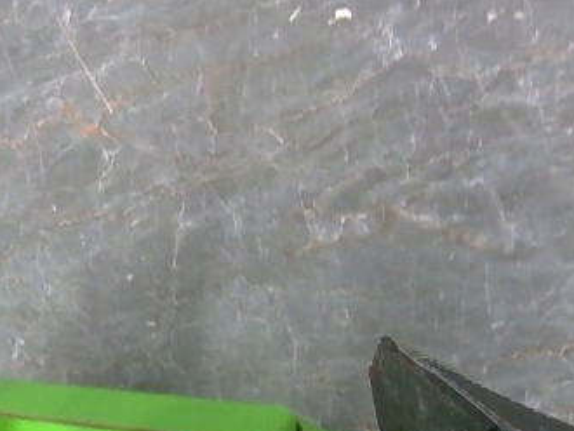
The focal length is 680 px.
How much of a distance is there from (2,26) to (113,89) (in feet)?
0.340

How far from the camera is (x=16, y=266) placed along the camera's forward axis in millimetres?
329

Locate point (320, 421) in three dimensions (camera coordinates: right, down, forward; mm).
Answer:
(13, 79, 260)

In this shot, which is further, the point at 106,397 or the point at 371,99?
the point at 371,99

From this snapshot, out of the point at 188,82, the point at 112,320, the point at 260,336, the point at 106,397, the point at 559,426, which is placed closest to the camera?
the point at 559,426

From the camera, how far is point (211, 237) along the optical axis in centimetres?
30.3

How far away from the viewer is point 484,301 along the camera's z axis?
261mm

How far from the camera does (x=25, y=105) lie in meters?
0.369

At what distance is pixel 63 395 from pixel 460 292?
0.150 m

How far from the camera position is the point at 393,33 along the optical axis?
1.036 ft

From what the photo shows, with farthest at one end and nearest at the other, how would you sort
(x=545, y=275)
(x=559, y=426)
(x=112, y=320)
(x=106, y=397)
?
(x=112, y=320), (x=545, y=275), (x=106, y=397), (x=559, y=426)

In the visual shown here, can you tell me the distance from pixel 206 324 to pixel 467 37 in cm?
16.3

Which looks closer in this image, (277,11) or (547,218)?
(547,218)

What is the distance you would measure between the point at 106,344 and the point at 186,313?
0.041 m

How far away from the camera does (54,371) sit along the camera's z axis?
301 mm

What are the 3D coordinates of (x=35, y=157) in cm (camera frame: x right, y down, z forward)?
(-13.4, -3.2, 35.2)

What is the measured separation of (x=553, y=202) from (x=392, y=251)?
0.060m

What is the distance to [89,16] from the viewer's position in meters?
0.379

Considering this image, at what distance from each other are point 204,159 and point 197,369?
9.9 cm

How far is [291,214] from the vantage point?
29.7 cm

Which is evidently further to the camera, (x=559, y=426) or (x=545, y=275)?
(x=545, y=275)

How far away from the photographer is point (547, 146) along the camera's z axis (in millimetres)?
277

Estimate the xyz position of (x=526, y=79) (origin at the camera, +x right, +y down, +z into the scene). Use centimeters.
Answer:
(9.3, -5.3, 29.0)
